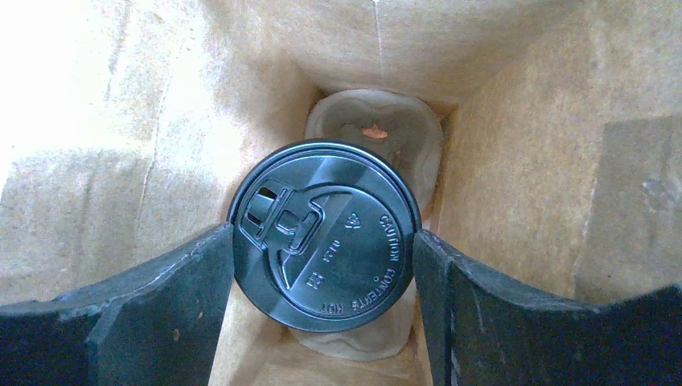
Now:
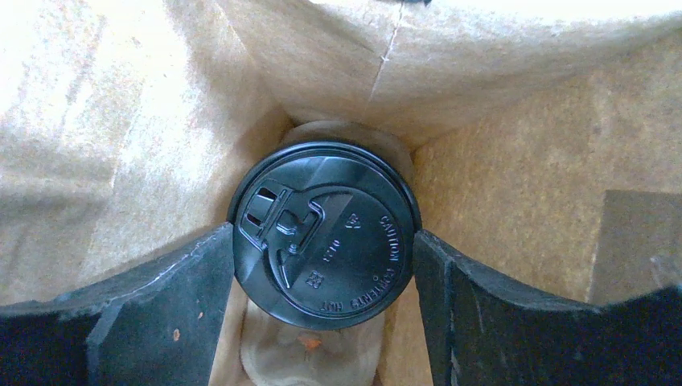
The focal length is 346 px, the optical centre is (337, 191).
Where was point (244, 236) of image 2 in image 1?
moved
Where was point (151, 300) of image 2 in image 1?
on the gripper
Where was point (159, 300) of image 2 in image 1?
on the gripper
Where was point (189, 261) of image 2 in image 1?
on the gripper
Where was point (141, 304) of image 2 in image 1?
on the gripper
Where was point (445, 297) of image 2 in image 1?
on the gripper
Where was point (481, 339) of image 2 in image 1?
on the gripper
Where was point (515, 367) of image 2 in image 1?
on the gripper
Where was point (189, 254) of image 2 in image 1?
on the gripper
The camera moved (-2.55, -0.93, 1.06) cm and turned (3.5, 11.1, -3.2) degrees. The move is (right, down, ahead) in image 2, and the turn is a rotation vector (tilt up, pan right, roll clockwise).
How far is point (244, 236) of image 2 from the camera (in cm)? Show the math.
Match in image 1: it moved, so can't triangulate
Depth by eye: about 14.1 cm
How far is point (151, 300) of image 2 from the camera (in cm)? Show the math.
Match in image 1: it moves with the camera, so can't triangulate
Depth by eye: about 8.1 cm
